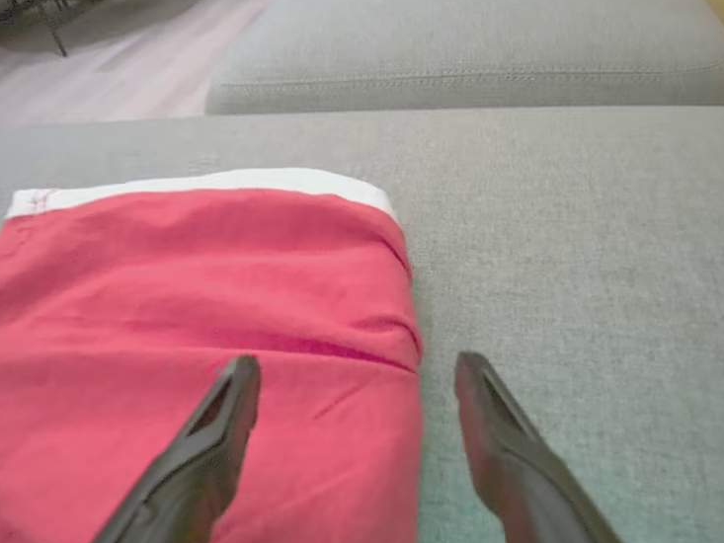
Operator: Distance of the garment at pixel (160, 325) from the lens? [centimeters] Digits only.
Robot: 14.5
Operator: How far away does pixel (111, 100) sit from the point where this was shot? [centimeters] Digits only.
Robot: 152.7
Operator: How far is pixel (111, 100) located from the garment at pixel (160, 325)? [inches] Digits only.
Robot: 64.7
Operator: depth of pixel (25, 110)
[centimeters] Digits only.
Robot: 156.5
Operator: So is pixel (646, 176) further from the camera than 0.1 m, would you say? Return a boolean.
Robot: true
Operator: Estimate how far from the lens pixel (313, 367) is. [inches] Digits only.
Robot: 5.3
